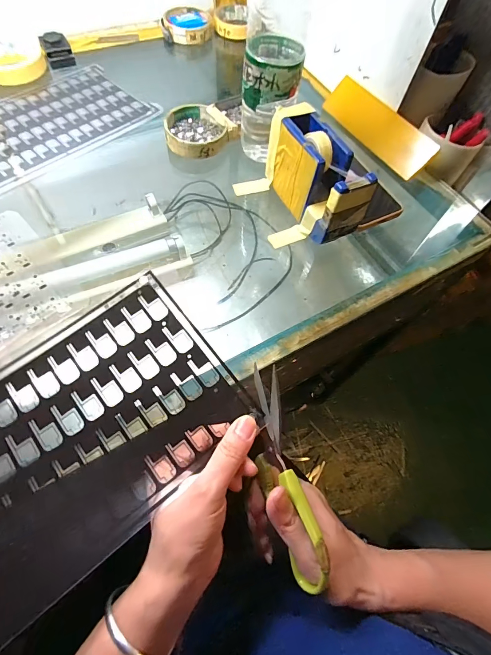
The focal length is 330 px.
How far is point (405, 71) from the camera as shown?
41.2 cm

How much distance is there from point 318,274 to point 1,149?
47.5cm

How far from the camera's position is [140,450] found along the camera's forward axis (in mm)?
241

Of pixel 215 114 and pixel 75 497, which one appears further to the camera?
pixel 215 114

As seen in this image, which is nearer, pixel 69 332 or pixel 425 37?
pixel 69 332

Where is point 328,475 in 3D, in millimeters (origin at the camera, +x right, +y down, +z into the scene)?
(254, 452, 995)

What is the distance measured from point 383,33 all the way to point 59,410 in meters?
0.569

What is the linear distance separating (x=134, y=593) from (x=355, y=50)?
66.0cm

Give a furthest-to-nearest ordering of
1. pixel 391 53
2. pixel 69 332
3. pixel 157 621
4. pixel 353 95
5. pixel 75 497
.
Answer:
pixel 353 95 > pixel 391 53 > pixel 69 332 > pixel 75 497 > pixel 157 621

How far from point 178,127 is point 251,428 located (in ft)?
1.367

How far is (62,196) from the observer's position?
564 mm

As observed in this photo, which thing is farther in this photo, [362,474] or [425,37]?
[362,474]

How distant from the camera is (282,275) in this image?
0.561 metres

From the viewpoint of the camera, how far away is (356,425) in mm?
1064

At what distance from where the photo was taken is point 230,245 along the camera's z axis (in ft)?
1.936

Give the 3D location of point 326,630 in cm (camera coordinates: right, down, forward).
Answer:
(6.0, 22.2, 24.0)

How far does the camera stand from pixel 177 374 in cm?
25.9

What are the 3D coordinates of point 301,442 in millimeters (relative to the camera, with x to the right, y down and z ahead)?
(175, 362, 1026)

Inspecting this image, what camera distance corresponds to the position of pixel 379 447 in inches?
41.30

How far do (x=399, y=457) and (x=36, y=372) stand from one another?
3.638ft

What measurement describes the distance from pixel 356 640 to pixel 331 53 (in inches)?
27.26

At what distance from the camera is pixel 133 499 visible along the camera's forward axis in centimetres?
22.2

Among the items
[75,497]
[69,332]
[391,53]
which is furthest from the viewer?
[391,53]
